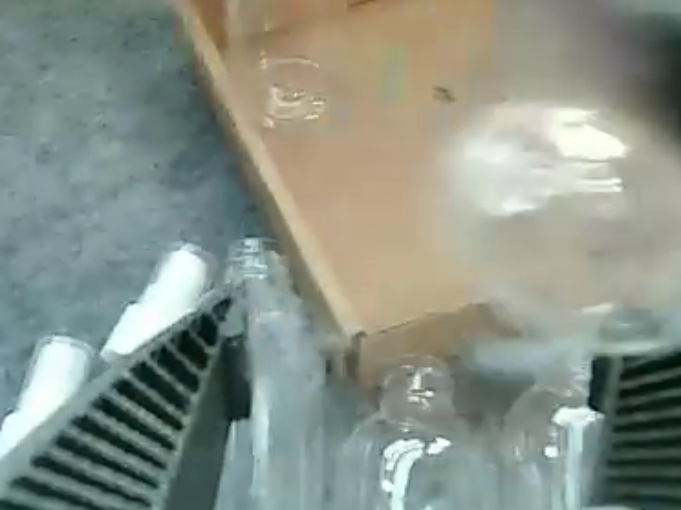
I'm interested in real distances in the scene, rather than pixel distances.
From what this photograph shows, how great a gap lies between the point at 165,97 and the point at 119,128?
0.02 metres

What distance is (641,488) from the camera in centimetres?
8.8

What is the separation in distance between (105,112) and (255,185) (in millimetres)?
73

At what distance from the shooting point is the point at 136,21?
1.100ft

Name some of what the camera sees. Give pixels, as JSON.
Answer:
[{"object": "box floor", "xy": [420, 103]}]

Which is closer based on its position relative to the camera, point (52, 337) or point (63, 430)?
point (63, 430)

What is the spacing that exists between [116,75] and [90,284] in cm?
9.4

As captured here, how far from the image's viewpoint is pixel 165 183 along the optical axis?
29.2cm

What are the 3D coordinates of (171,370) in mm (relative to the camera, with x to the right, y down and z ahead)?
(-24, 16, 115)

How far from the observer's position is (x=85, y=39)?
1.078 feet

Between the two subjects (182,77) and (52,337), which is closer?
(52,337)

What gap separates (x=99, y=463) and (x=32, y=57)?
0.27m

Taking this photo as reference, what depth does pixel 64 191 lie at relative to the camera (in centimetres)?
28.9

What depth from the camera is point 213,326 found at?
0.405 feet

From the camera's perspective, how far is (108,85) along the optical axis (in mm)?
316

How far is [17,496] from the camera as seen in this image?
8.6 centimetres

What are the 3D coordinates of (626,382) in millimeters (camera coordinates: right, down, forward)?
(34, 15, 103)
